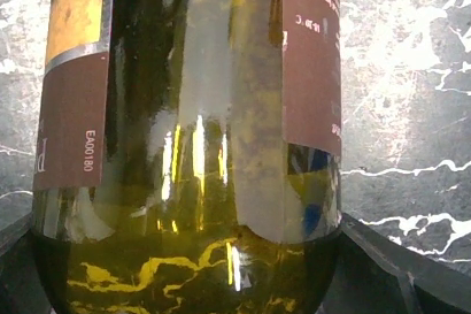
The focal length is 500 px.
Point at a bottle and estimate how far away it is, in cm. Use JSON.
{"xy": [186, 216], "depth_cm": 9.1}
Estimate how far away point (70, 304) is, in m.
0.099
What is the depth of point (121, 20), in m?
0.098
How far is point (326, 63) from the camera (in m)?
0.110
